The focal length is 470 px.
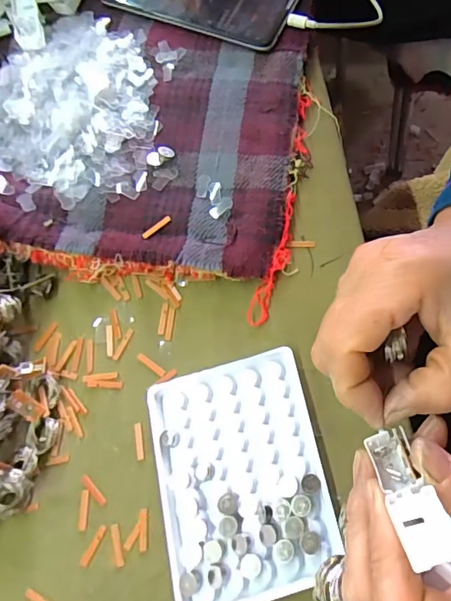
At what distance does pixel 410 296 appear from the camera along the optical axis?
17.0cm

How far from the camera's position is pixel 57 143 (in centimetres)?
37.7

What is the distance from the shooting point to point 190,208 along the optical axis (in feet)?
1.111

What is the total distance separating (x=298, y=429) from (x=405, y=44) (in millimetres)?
698

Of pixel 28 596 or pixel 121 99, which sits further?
pixel 121 99

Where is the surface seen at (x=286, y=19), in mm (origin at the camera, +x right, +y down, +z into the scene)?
(53, -233, 361)

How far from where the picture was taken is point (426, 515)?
0.162 metres

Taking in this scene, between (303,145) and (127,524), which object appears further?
(303,145)

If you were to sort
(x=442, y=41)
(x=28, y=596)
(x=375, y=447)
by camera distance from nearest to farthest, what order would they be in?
(x=375, y=447) < (x=28, y=596) < (x=442, y=41)

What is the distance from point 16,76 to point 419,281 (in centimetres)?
36.9

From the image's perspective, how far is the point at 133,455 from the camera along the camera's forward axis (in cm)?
32.0

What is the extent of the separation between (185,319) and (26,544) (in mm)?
155

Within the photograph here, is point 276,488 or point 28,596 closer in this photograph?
point 276,488

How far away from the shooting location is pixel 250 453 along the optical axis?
29.4cm

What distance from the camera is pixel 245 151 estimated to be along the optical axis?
341 mm

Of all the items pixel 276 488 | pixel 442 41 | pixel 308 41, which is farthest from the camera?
pixel 442 41

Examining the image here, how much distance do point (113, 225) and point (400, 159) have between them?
0.925 m

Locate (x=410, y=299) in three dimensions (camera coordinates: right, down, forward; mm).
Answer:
(74, -1, 170)

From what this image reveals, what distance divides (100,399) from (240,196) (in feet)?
0.532

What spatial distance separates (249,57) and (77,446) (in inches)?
12.11

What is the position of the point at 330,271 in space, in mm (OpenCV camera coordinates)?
(77, -22, 314)

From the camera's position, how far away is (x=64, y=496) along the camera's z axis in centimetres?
32.3

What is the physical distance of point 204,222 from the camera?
1.090ft
